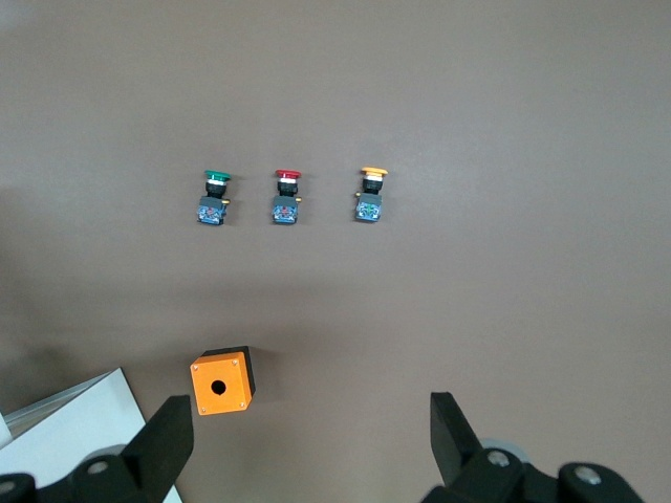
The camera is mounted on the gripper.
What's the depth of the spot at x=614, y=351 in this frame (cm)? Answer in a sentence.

From the lens, the spot at x=614, y=351 is about 63.6 cm away.

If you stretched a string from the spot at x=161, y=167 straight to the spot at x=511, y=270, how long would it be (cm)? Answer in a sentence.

The direct distance between the spot at x=161, y=167 and the spot at x=511, y=270 works out to 56.3 cm.

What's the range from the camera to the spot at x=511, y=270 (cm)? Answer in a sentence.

From the lens, the spot at x=511, y=270 is about 62.8 cm away.

